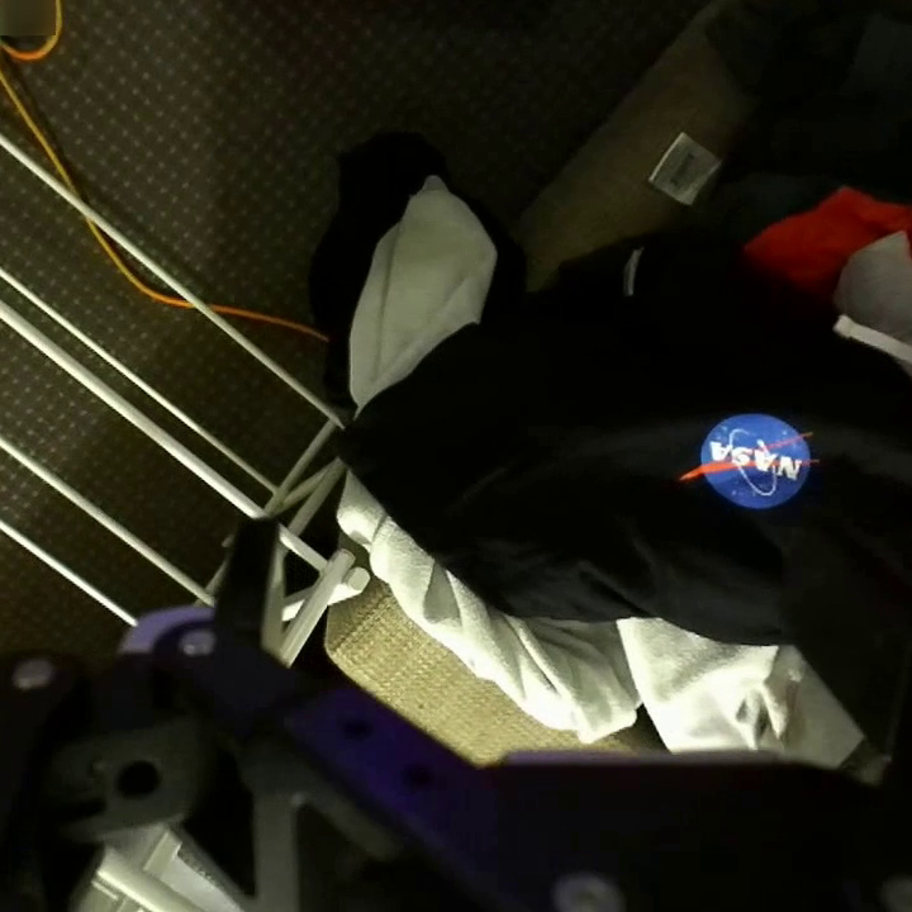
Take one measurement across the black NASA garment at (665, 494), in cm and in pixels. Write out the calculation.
True size ~ 25.3 cm
Edges: (563, 618), (820, 309)
Size in the image = sqrt((820 - 563)**2 + (618 - 309)**2) = 402 px
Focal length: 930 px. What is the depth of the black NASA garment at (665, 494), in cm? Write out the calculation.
Distance = focal length * true size / size in the image = 930 * 25.3 / 402 = 58.5 cm
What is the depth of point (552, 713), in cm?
64.9
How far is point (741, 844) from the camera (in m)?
0.085
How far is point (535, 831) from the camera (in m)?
0.075
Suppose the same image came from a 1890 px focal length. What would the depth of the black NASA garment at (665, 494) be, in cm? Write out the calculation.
Distance = focal length * true size / size in the image = 1890 * 25.3 / 402 = 118.9 cm
